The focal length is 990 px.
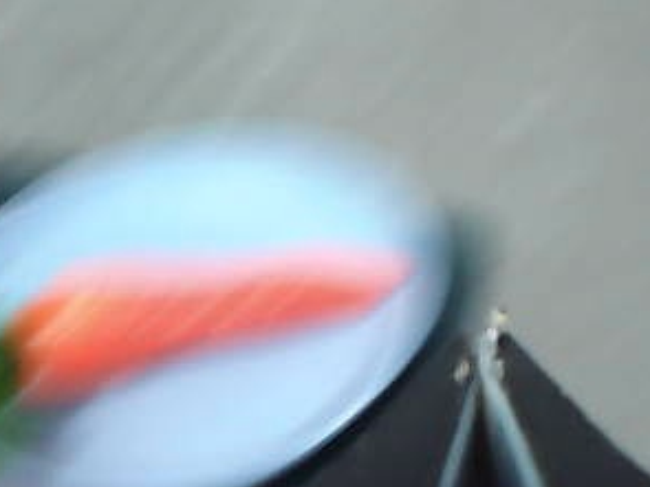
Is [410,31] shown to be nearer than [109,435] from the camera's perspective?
No

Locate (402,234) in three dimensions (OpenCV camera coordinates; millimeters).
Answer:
(32, -4, 417)

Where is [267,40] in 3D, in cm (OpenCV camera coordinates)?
(-3.5, -12.5, 61.6)

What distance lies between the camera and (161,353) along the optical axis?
40.2 cm

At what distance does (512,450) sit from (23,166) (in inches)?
18.18

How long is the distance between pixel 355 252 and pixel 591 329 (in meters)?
0.107

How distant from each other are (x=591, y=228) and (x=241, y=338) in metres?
0.176

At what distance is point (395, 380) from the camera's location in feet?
1.314

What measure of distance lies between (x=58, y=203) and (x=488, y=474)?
1.230 ft

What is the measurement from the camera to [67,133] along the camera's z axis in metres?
0.547

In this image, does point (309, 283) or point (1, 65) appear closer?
point (309, 283)

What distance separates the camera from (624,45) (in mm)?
595

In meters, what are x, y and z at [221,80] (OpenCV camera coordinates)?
(-0.059, -0.094, 0.583)

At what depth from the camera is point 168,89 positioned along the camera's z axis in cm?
57.8

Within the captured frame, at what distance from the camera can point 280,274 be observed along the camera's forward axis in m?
0.408

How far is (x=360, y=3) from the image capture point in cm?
64.5

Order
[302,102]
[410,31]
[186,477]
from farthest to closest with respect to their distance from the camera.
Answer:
[410,31] > [302,102] > [186,477]

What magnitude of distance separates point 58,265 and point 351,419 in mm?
156

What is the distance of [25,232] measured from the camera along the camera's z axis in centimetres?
45.3

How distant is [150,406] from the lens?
0.395 metres

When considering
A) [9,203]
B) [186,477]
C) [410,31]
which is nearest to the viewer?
[186,477]

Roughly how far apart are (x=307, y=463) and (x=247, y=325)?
0.061 m

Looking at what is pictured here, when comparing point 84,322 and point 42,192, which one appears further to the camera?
point 42,192
